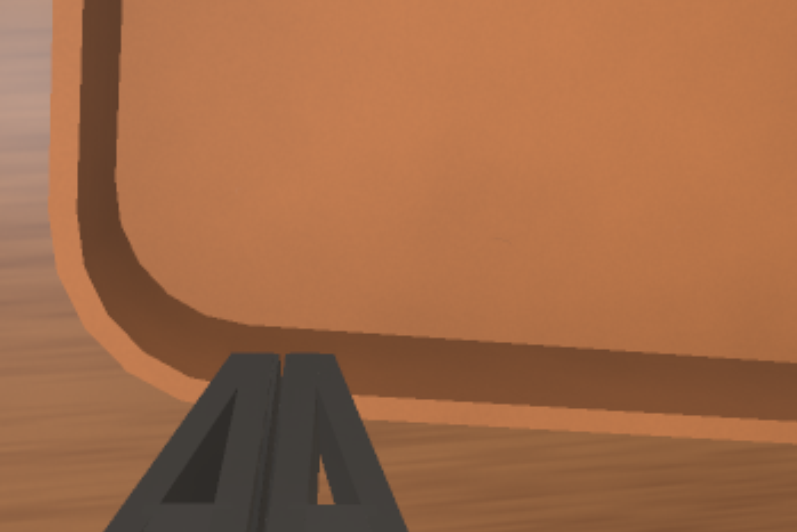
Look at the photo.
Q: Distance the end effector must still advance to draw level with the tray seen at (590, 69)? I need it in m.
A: Projected onto the approach axis, the distance from the fingertips to the tray seen at (590, 69) comes to 0.06 m.
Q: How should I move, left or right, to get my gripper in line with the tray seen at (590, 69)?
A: For alignment with the tray seen at (590, 69), the direction of travel is right.
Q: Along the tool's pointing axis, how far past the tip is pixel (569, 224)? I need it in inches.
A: The approach-axis offset between the TCP and pixel (569, 224) is 2 in.
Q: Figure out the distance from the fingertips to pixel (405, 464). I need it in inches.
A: Pixel (405, 464) is located 3 in from the end effector's fingertips.
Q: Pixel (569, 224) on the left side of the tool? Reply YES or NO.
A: NO.
